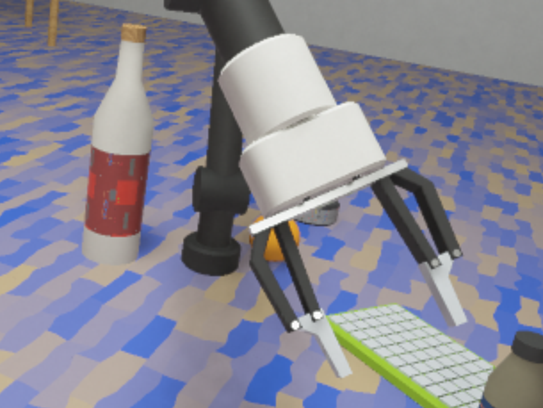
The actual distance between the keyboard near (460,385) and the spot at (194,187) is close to 404 millimeters.
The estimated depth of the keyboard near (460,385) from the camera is 814 millimeters.
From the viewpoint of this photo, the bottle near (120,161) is 924 millimeters away.
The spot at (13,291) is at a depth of 856 millimeters.
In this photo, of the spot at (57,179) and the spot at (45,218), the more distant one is the spot at (57,179).
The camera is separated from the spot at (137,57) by 910 millimeters.
